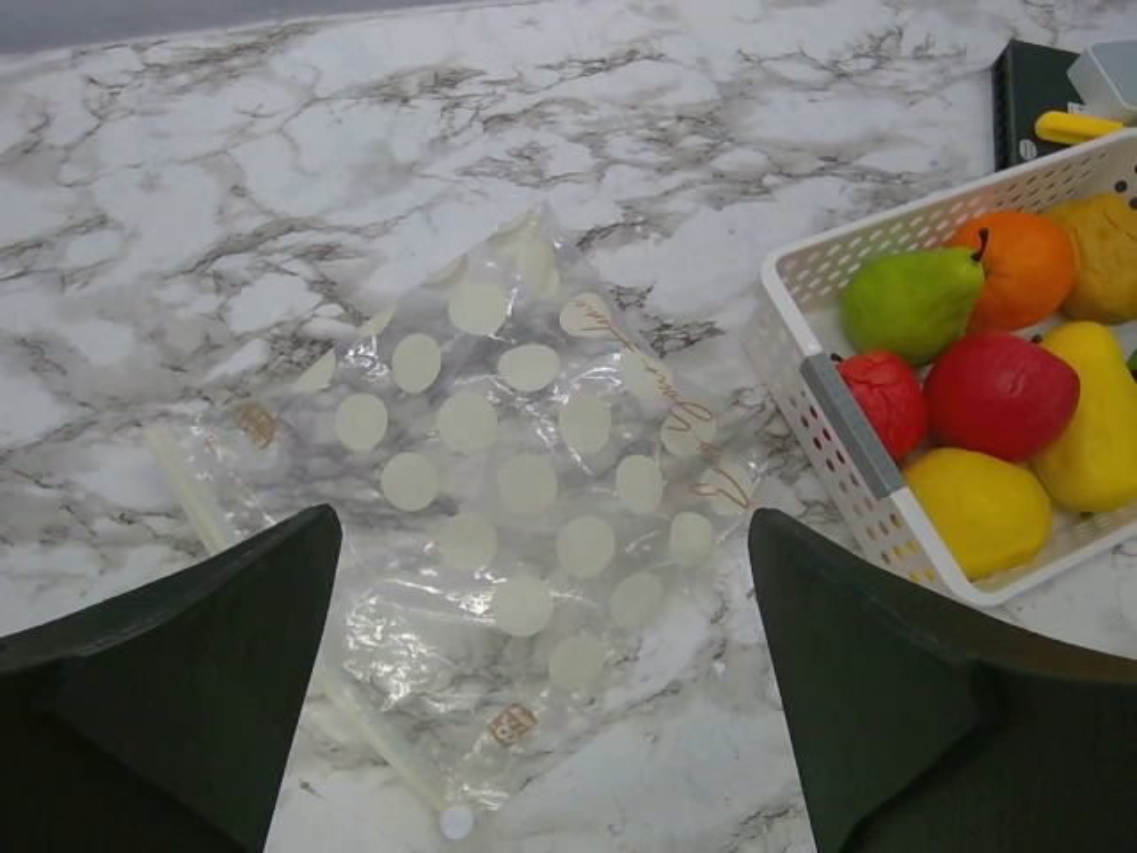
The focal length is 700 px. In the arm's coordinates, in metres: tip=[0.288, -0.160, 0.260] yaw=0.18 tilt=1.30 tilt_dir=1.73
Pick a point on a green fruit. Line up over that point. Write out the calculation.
Green fruit: at (906, 302)
Spot straight below the gripper: (526, 648)
Gap right in the picture ≈ 0.212 m
Gap up in the picture ≈ 0.188 m
Picture right, in the arm's axes = (cos(yaw), sin(yaw)) = (cos(0.18), sin(0.18)) = (0.984, 0.179)
Picture up, in the arm's axes = (-sin(yaw), cos(yaw)) = (-0.179, 0.984)
Move = gap right * picture right + gap up * picture up = 0.212 * (0.984, 0.179) + 0.188 * (-0.179, 0.984) = (0.175, 0.223) m
New position = tip + move = (0.288, -0.160) + (0.175, 0.223) = (0.463, 0.063) m
Distance to move = sqrt(0.175^2 + 0.223^2) = 0.283 m
Lined up before moving (within 0.02 m)? 0.283 >= 0.02, so no
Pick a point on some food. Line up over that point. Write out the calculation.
Food: at (1001, 395)
Spot straight below the gripper: (526, 648)
Gap right in the picture ≈ 0.249 m
Gap up in the picture ≈ 0.127 m
Picture right, in the arm's axes = (cos(yaw), sin(yaw)) = (cos(0.18), sin(0.18)) = (0.984, 0.179)
Picture up, in the arm's axes = (-sin(yaw), cos(yaw)) = (-0.179, 0.984)
Move = gap right * picture right + gap up * picture up = 0.249 * (0.984, 0.179) + 0.127 * (-0.179, 0.984) = (0.222, 0.170) m
New position = tip + move = (0.288, -0.160) + (0.222, 0.170) = (0.510, 0.010) m
Distance to move = sqrt(0.222^2 + 0.170^2) = 0.280 m
Lined up before moving (within 0.02 m)? 0.280 >= 0.02, so no
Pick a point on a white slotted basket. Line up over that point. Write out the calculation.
White slotted basket: at (795, 333)
Spot straight below the gripper: (526, 648)
Gap right in the picture ≈ 0.136 m
Gap up in the picture ≈ 0.154 m
Picture right, in the arm's axes = (cos(yaw), sin(yaw)) = (cos(0.18), sin(0.18)) = (0.984, 0.179)
Picture up, in the arm's axes = (-sin(yaw), cos(yaw)) = (-0.179, 0.984)
Move = gap right * picture right + gap up * picture up = 0.136 * (0.984, 0.179) + 0.154 * (-0.179, 0.984) = (0.106, 0.176) m
New position = tip + move = (0.288, -0.160) + (0.106, 0.176) = (0.394, 0.016) m
Distance to move = sqrt(0.106^2 + 0.176^2) = 0.205 m
Lined up before moving (within 0.02 m)? 0.205 >= 0.02, so no
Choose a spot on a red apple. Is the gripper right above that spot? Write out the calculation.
Red apple: at (882, 382)
Spot straight below the gripper: (526, 648)
Gap right in the picture ≈ 0.188 m
Gap up in the picture ≈ 0.136 m
Picture right, in the arm's axes = (cos(yaw), sin(yaw)) = (cos(0.18), sin(0.18)) = (0.984, 0.179)
Picture up, in the arm's axes = (-sin(yaw), cos(yaw)) = (-0.179, 0.984)
Move = gap right * picture right + gap up * picture up = 0.188 * (0.984, 0.179) + 0.136 * (-0.179, 0.984) = (0.161, 0.167) m
New position = tip + move = (0.288, -0.160) + (0.161, 0.167) = (0.449, 0.007) m
Distance to move = sqrt(0.161^2 + 0.167^2) = 0.232 m
Lined up (within 0.02 m)? 0.232 >= 0.02, so no
